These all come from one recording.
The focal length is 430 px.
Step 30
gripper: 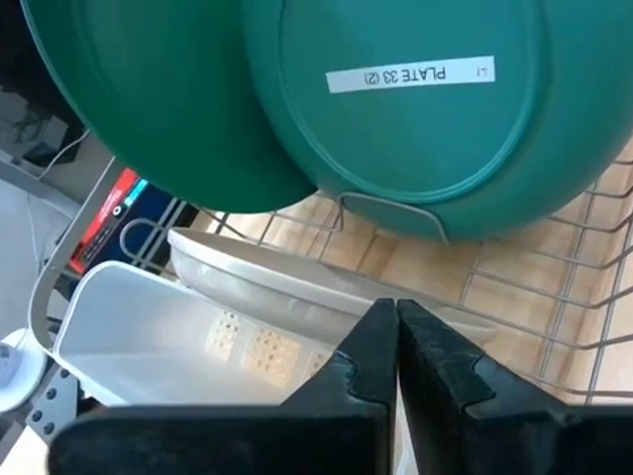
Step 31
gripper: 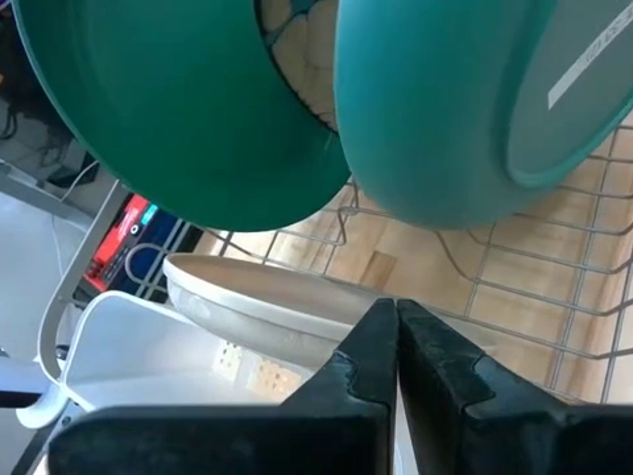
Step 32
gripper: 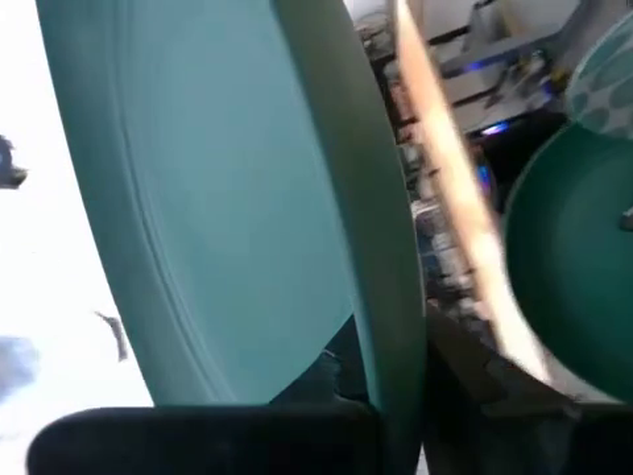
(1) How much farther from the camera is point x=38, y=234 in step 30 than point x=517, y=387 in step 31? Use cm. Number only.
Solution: 186.8
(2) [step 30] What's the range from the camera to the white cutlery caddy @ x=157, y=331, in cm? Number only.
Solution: 29.5
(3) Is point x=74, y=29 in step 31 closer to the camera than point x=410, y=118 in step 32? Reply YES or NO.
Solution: YES
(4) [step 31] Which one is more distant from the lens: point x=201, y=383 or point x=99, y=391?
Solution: point x=201, y=383
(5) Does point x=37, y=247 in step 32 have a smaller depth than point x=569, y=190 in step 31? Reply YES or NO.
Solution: NO
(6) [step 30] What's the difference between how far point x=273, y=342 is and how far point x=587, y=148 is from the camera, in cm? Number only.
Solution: 14.9
